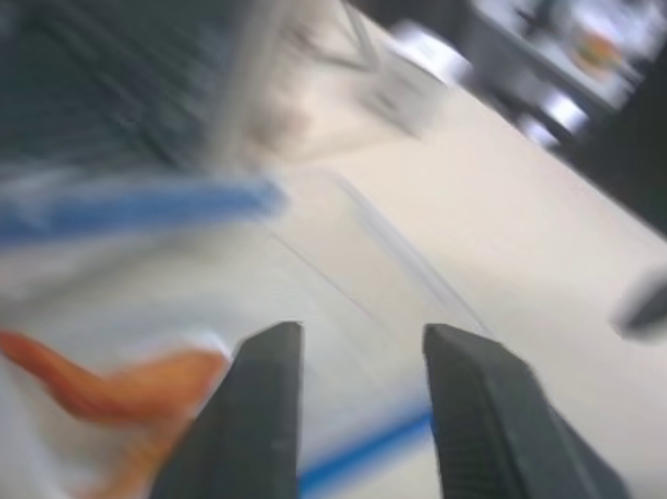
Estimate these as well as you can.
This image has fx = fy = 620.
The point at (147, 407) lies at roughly 24.1 centimetres from the camera.
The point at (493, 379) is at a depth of 7.3 centimetres.
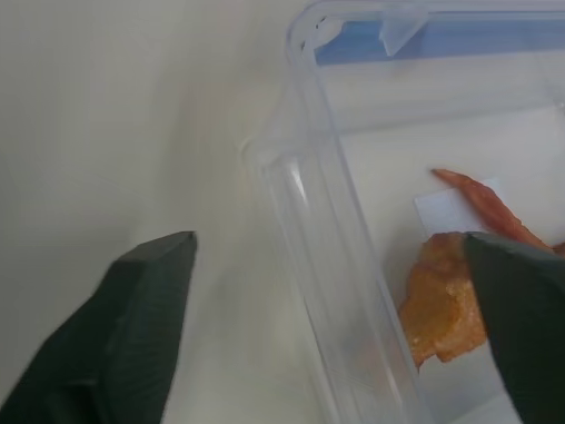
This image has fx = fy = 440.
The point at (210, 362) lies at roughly 12.9 centimetres from the camera.
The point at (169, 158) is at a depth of 14.1 centimetres.
